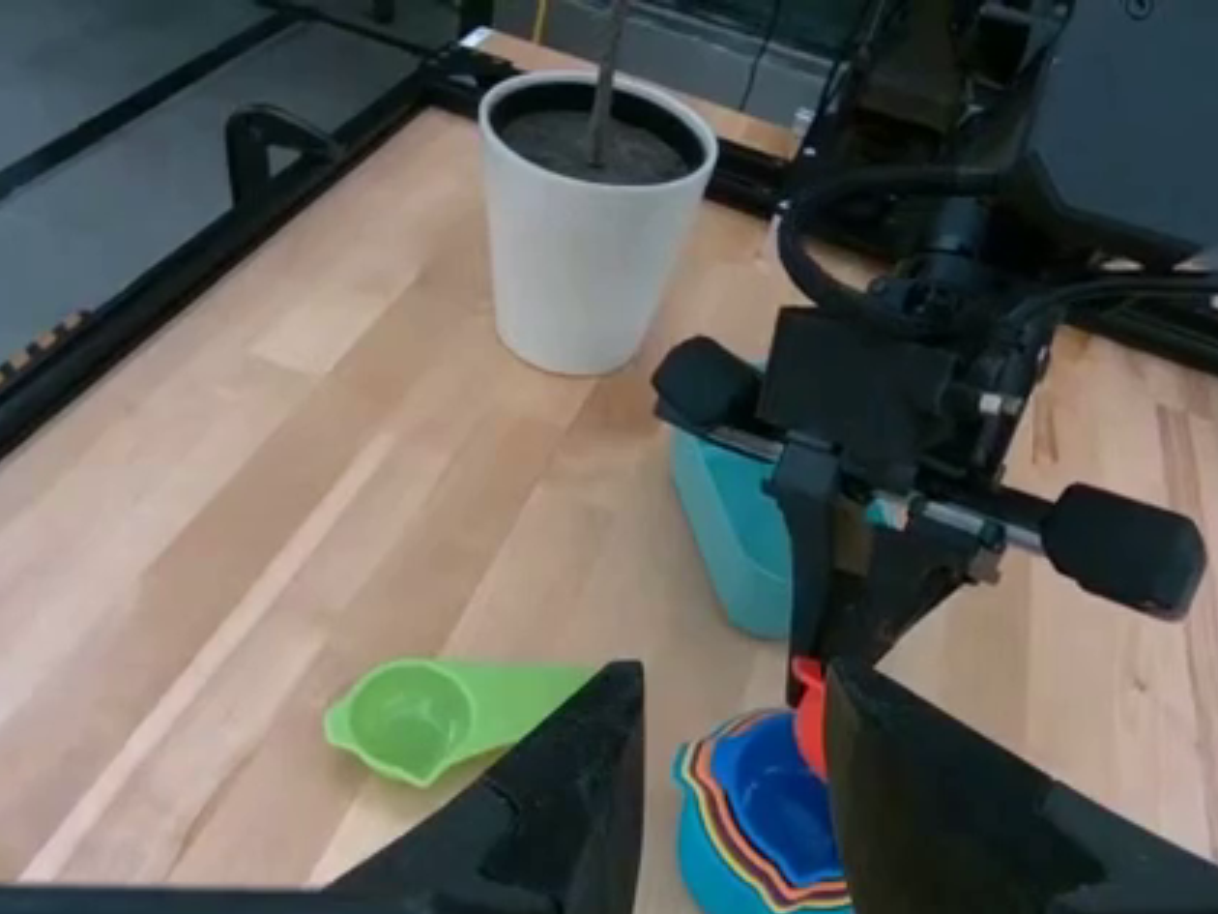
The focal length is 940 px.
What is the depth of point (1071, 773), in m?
0.47
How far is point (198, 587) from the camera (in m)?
0.44
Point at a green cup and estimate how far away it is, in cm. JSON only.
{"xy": [424, 712], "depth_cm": 40.8}
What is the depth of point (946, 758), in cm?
7.9
